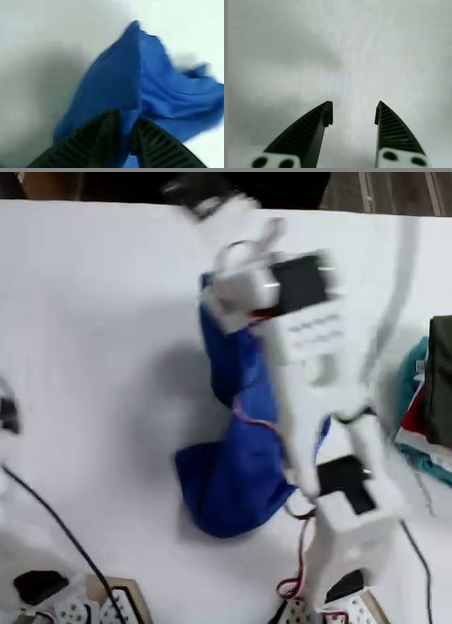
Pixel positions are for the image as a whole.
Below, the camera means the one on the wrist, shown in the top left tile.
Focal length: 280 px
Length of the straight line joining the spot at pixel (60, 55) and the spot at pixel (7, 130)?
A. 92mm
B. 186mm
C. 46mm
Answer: A
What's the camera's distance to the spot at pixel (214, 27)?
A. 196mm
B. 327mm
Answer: B
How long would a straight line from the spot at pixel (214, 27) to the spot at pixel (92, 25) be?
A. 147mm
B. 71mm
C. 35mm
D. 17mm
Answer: A
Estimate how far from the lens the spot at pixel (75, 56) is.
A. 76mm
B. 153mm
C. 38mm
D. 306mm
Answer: D
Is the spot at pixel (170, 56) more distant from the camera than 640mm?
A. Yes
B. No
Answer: B
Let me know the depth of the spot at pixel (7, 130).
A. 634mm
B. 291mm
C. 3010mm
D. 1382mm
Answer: B
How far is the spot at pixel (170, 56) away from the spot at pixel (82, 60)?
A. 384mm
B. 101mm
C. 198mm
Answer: B
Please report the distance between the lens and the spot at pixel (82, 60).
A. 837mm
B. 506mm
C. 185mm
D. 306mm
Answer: D
